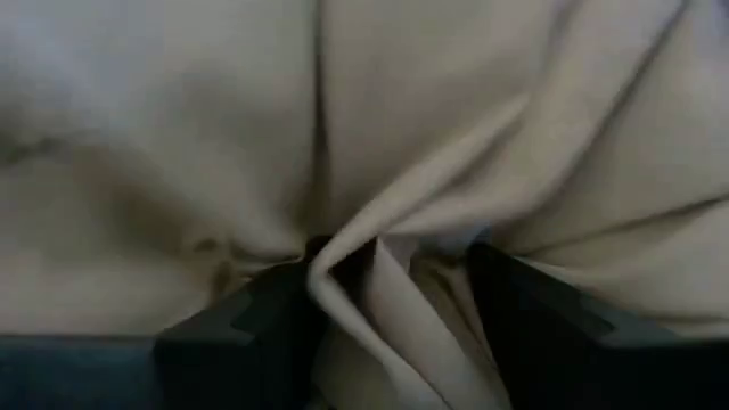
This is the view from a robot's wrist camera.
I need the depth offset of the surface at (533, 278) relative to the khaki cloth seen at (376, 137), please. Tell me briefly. My estimate is -21 mm.
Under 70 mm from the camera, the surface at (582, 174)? no
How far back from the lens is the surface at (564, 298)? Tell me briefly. Around 70 mm.
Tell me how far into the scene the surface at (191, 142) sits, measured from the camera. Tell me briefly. 92 mm, roughly.
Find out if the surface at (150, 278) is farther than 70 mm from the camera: yes
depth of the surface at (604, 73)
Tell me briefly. The surface at (604, 73) sits about 91 mm away.
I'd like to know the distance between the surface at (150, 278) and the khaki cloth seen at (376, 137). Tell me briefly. My estimate is 70 mm.
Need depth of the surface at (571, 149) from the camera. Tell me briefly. Around 92 mm.
